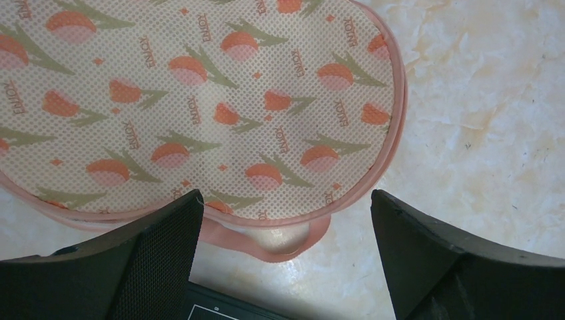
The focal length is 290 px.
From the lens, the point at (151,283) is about 9 centimeters away.
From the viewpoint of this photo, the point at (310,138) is 24 centimeters away.
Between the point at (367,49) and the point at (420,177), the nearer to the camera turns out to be the point at (367,49).
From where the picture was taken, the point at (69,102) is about 21 centimeters away.
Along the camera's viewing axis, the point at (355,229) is 27 centimeters out.
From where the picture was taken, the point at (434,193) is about 28 centimeters away.
